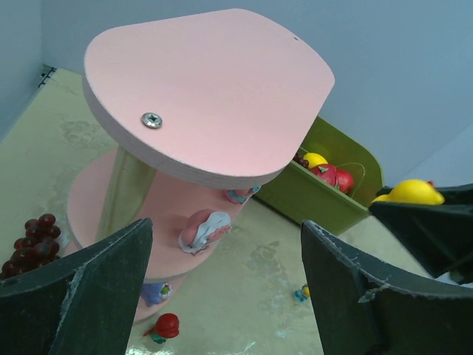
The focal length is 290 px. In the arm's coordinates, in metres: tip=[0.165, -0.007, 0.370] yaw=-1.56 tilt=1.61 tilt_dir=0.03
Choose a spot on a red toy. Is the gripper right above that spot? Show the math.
Red toy: at (165, 329)
Spot straight below the gripper: (220, 234)
Gap right in the picture ≈ 0.046 m, after correcting for the viewing angle (in raw pixels, the point is left of the landing spot)
Gap up in the picture ≈ 0.045 m, after correcting for the viewing angle (in raw pixels, the point is below the landing spot)
Picture right, in the arm's axes = (cos(yaw), sin(yaw)) = (cos(-1.56), sin(-1.56)) = (0.011, -1.000)
Picture up, in the arm's axes = (-sin(yaw), cos(yaw)) = (1.000, 0.011)
Move = gap right · picture right + gap up · picture up = 0.046 · (0.011, -1.000) + 0.045 · (1.000, 0.011) = (0.046, -0.046) m
Target = tip + move = (0.165, -0.007) + (0.046, -0.046) = (0.211, -0.053) m
Distance to move = √(0.046² + (-0.046)²) = 0.065 m
Lined up (within 0.02 m)? 0.065 ≥ 0.02, so no
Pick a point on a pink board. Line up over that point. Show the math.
Pink board: at (237, 88)
Spot straight below the gripper: (220, 234)
Gap right in the picture ≈ 0.008 m
Gap up in the picture ≈ 0.156 m
Picture right, in the arm's axes = (cos(yaw), sin(yaw)) = (cos(-1.56), sin(-1.56)) = (0.011, -1.000)
Picture up, in the arm's axes = (-sin(yaw), cos(yaw)) = (1.000, 0.011)
Move = gap right · picture right + gap up · picture up = 0.008 · (0.011, -1.000) + 0.156 · (1.000, 0.011) = (0.156, -0.006) m
Target = tip + move = (0.165, -0.007) + (0.156, -0.006) = (0.321, -0.013) m
Distance to move = √(0.156² + (-0.006)²) = 0.156 m
Lined up before moving (within 0.02 m)? 0.156 ≥ 0.02, so no
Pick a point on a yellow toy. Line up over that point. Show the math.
Yellow toy: at (411, 191)
Spot straight below the gripper: (220, 234)
Gap right in the picture ≈ 0.185 m
Gap up in the picture ≈ 0.092 m
Picture right, in the arm's axes = (cos(yaw), sin(yaw)) = (cos(-1.56), sin(-1.56)) = (0.011, -1.000)
Picture up, in the arm's axes = (-sin(yaw), cos(yaw)) = (1.000, 0.011)
Move = gap right · picture right + gap up · picture up = 0.185 · (0.011, -1.000) + 0.092 · (1.000, 0.011) = (0.094, -0.184) m
Target = tip + move = (0.165, -0.007) + (0.094, -0.184) = (0.259, -0.191) m
Distance to move = √(0.094² + (-0.184)²) = 0.207 m
Lined up before moving (within 0.02 m)? 0.207 ≥ 0.02, so no
